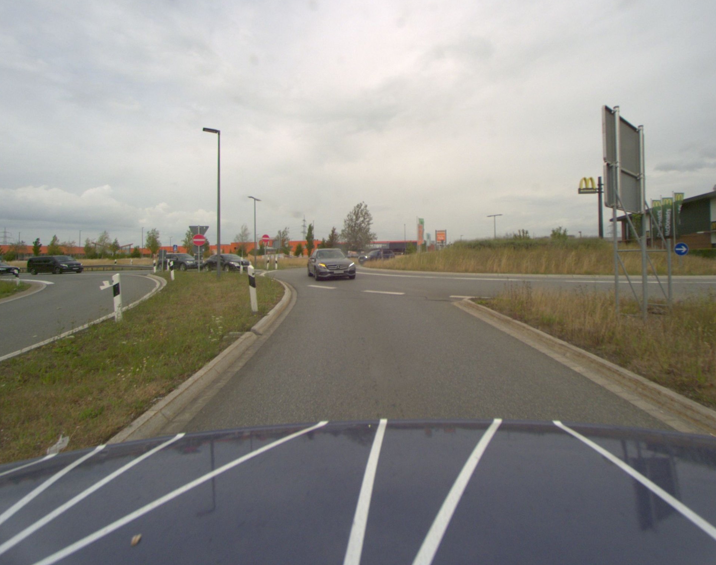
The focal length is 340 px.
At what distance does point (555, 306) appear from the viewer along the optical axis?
6.78 metres

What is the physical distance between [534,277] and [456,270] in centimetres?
402

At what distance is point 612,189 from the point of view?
16.2ft

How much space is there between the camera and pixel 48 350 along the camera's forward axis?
5.95 m

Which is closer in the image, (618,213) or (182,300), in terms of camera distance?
(618,213)

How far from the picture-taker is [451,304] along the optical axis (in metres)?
9.10

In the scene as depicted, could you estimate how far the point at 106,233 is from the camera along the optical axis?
67.5m

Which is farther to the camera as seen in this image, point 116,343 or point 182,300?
point 182,300

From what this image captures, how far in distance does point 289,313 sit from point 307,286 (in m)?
5.57

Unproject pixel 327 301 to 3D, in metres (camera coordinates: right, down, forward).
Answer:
(-0.87, 0.54, 10.35)

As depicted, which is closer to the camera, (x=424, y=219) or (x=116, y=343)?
(x=116, y=343)

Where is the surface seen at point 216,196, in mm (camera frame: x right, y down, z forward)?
(-6479, -4022, 15978)

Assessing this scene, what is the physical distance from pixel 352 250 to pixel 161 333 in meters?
54.4

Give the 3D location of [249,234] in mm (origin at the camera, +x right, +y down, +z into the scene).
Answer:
(-22027, -9947, 70731)

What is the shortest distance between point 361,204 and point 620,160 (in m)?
57.6

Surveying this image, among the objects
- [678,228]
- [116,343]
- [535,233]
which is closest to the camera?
[116,343]

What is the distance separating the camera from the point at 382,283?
1470 cm

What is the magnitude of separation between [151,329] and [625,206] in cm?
941

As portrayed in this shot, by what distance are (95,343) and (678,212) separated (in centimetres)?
6493

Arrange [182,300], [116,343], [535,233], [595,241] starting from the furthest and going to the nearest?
1. [535,233]
2. [595,241]
3. [182,300]
4. [116,343]

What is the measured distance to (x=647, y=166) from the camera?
5.94 m

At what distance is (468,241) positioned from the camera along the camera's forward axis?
25.7 m

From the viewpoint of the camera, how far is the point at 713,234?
4371cm
